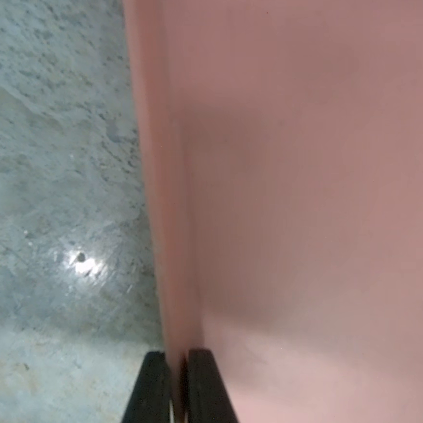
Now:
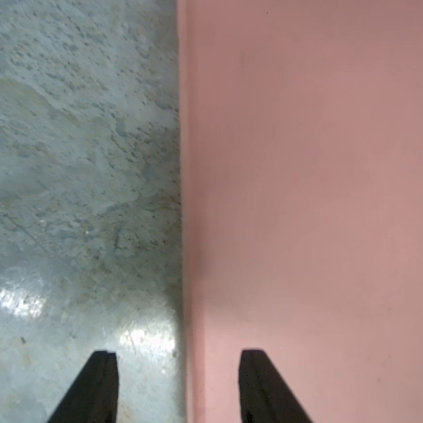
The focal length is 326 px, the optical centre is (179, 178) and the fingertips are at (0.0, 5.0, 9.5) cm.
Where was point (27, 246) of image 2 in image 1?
[19, 271]
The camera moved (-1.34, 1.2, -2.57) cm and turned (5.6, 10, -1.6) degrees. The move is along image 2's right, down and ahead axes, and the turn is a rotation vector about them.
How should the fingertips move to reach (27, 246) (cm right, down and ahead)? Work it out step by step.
Match in image 1: (19, 271)
Lens distortion: small
Corrected for the turn = (19, 271) rotated by (-5.6, -10, 1.6) degrees = (-70, 314)
Parallax in x = -70 - 27 = -97 px
Pixels from centre = -70 - 179 = -249 px
Depth = (focal length × move right - pixels from centre × move ahead) / parallax = (326 × (-1.34) - (-249) × (-2.57)) / (-97) = (-436.84 - 639.93) / (-97) = -1076.77 / (-97) = 11.1 cm
Right of the camera = (x - centre x) × depth / focal length = (27 - 179) × 11.1 / 326 = -5.2 cm
Down from the camera = (y - centre y) × depth / focal length = (246 - 178) × 11.1 / 326 = 2.3 cm
From the fingertips = (right, down, depth) - fingertips = (-5.2, 2.3, 11.1) - (0.0, 5.0, 9.5) = (-5.2, -2.7, 1.6) cm
Would the fingertips close on that exact spot? no
